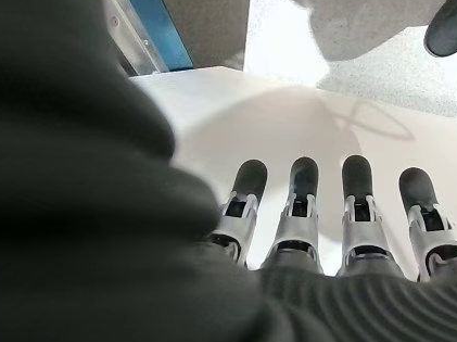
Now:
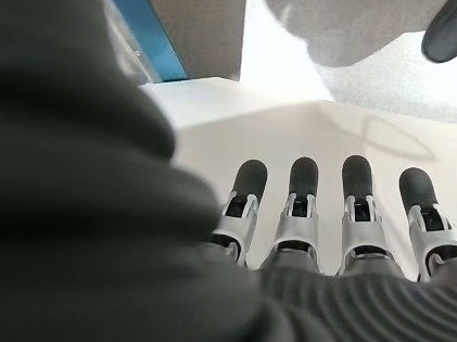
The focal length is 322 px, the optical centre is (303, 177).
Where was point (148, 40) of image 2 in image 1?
[155, 28]
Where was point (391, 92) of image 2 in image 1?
[392, 85]
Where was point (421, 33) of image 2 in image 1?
[424, 27]
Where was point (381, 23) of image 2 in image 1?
[385, 16]
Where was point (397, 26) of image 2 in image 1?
[401, 19]
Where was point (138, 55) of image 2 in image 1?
[146, 44]
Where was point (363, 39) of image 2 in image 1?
[366, 31]
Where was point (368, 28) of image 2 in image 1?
[372, 21]
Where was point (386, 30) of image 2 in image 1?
[390, 23]
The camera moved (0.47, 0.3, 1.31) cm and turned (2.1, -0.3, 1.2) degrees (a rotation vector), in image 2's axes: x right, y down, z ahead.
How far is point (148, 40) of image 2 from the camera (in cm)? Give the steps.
In image 1: (155, 28)
Lens distortion: small
Without the rotation = (155, 28) rotated by (-2.1, 0.3, -1.2) degrees = (156, 45)
Shift in x = 156 - 148 = 8 px, too small to triangulate
Depth by eye ~ 38.3 cm
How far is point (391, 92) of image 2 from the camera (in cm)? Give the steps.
In image 1: (392, 85)
Lens distortion: small
Without the rotation = (392, 85) rotated by (-2.1, 0.3, -1.2) degrees = (391, 96)
Shift in y = 96 - 92 = 4 px, too small to triangulate
Depth by eye ~ 53.8 cm
